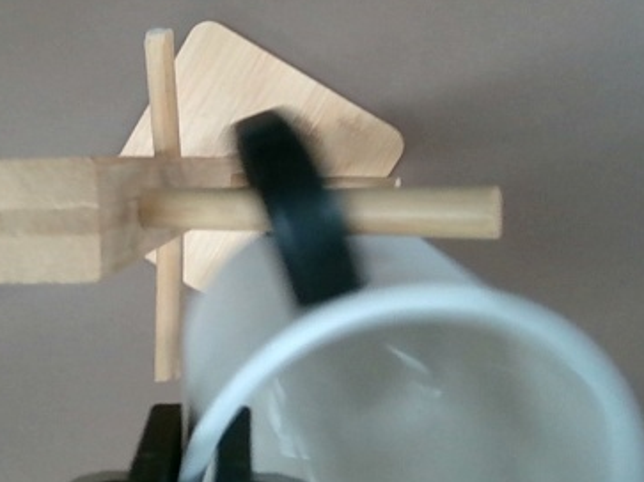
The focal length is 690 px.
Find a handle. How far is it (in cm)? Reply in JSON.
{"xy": [304, 215], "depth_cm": 13.0}
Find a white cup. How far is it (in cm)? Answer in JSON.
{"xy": [431, 392], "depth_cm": 20.6}
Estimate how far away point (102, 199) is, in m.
0.138
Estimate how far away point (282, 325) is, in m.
0.135
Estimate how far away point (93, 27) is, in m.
0.477
